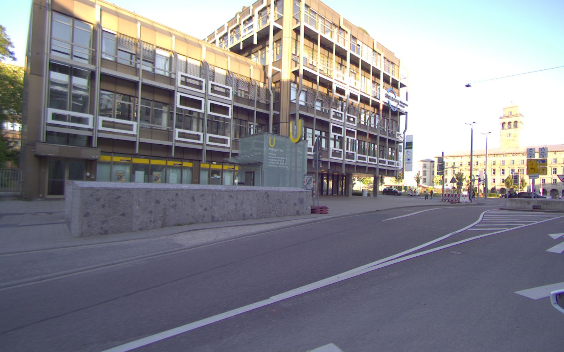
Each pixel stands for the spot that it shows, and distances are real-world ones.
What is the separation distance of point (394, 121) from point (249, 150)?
108ft

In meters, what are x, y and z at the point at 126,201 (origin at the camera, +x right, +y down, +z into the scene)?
(-4.44, 0.64, 8.13)

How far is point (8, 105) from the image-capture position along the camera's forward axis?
42.5 meters

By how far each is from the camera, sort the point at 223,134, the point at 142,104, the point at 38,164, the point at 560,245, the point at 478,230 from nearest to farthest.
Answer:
the point at 560,245 → the point at 478,230 → the point at 38,164 → the point at 142,104 → the point at 223,134

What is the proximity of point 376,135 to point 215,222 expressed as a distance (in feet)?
105

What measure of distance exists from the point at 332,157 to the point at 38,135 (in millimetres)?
23956

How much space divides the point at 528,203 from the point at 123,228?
2799 cm

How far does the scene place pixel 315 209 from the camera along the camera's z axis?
1307 centimetres

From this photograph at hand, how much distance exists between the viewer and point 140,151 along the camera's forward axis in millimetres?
21070

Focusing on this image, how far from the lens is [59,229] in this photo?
8.21 m

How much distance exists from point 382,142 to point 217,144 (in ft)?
81.6

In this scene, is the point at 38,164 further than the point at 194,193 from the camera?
Yes

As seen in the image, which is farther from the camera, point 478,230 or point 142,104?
point 142,104

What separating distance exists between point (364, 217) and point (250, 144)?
8370 millimetres

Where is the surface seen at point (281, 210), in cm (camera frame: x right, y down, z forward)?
(-9, 125, 1171)

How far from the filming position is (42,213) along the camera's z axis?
1151 cm

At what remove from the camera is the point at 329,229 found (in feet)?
28.1

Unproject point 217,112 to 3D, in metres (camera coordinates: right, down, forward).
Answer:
(-5.57, -5.30, 24.27)

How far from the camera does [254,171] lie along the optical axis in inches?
670

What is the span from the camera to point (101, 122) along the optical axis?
19364 millimetres

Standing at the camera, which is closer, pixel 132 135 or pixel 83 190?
pixel 83 190

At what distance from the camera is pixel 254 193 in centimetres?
1085

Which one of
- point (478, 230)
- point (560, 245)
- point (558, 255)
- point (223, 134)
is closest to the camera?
point (558, 255)
